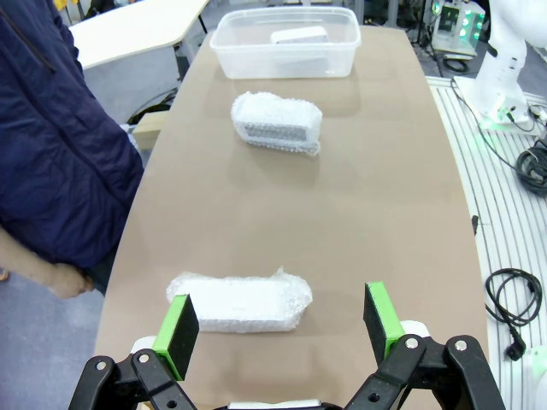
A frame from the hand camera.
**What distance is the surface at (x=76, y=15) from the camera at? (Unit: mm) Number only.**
2926

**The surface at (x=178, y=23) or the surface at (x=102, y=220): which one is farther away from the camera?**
surface at (x=178, y=23)

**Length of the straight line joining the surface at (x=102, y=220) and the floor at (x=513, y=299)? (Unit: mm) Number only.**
869

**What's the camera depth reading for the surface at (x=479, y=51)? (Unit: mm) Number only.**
2221

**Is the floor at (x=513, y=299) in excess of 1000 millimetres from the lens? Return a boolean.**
False

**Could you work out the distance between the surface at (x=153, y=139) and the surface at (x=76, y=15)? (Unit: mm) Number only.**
3201

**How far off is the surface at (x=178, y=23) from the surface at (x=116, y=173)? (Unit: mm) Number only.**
681

